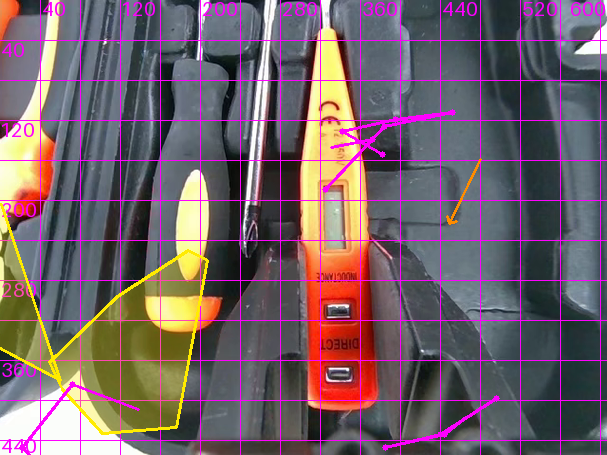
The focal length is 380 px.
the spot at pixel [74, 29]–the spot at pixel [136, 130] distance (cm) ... 4
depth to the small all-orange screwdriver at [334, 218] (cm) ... 9
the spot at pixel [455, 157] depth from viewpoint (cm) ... 12
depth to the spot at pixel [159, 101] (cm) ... 12
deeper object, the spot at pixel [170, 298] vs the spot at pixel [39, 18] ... spot at pixel [39, 18]
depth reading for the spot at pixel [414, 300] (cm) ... 7
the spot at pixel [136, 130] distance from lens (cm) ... 12
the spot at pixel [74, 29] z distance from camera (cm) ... 12
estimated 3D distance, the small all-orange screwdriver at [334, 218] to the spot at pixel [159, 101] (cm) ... 7
